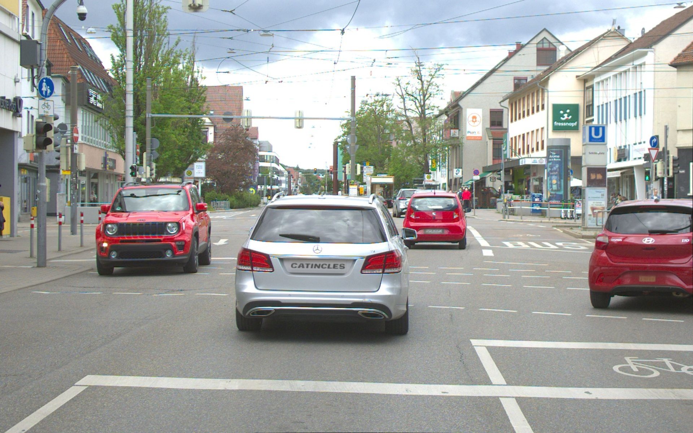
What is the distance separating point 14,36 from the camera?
125 ft

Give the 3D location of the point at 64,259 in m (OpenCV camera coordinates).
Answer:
(-6.21, 1.04, 27.49)

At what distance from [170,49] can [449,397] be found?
68127mm

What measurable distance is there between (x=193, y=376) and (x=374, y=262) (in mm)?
2449

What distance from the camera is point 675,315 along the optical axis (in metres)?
16.1

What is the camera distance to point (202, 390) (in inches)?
375

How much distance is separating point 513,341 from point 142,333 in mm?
3915

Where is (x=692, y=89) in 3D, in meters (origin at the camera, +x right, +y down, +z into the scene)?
(19.33, -6.77, 68.75)

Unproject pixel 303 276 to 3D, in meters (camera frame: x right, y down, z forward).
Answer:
(-0.39, 0.62, 11.90)

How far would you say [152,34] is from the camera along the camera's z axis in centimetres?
7682

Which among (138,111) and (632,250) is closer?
(632,250)

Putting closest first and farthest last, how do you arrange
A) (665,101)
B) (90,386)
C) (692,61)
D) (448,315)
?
(90,386), (448,315), (692,61), (665,101)

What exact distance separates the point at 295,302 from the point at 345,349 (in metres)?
0.73

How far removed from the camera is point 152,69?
76843mm

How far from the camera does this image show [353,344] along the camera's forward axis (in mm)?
12494

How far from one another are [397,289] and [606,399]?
291 centimetres

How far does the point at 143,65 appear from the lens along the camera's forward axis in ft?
236

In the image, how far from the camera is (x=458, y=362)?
449 inches

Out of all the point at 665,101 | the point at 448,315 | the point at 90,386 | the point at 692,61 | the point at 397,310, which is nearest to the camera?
the point at 90,386

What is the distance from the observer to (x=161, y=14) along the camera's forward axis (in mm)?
76575

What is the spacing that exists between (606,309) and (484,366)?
546 cm

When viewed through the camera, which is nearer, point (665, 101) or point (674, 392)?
point (674, 392)

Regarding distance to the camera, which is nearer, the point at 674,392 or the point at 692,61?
the point at 674,392
